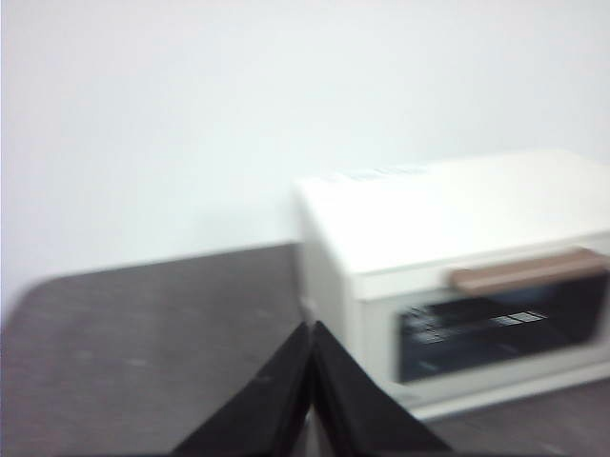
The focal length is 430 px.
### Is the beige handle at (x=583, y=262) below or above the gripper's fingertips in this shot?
The beige handle at (x=583, y=262) appears above the gripper's fingertips in the shot.

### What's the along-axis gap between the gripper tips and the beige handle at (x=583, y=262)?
The axial distance from the jaws to the beige handle is 0.213 m.

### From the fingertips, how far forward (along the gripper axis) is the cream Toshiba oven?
The fingertips would draw level with the cream Toshiba oven after a forward move of 0.205 m.

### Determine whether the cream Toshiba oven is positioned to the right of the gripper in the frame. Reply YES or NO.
YES

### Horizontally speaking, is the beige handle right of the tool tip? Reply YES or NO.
YES

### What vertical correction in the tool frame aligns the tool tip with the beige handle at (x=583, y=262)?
For the arm to point straight at the beige handle at (x=583, y=262), its up/down shift in the gripper frame is 0.076 m down.

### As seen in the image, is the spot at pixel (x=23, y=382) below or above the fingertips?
The spot at pixel (x=23, y=382) appears below the fingertips in the image.

